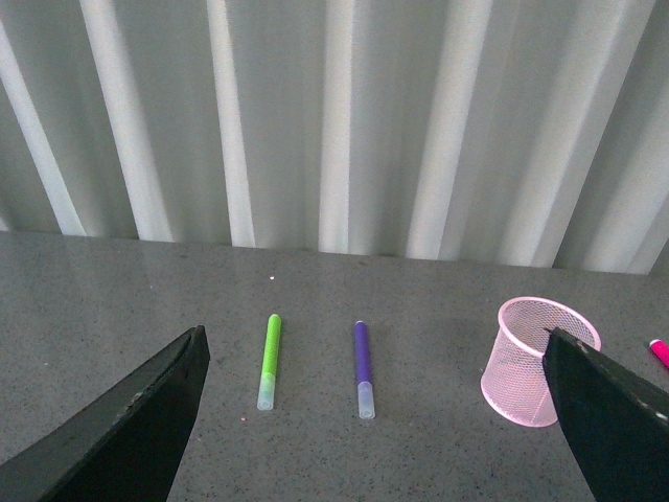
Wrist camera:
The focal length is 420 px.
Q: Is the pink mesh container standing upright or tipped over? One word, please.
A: Upright
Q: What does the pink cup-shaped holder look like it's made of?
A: Metal or plastic mesh
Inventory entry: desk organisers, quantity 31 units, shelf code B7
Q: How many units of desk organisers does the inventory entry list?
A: 31 units
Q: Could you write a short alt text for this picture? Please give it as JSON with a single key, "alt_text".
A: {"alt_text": "Two slim marker-like sticks and a pink mesh cup on a dark grey surface in front of a pale curtain, with black gripper fingers in the foreground."}
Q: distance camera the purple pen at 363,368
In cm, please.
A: 45.3cm
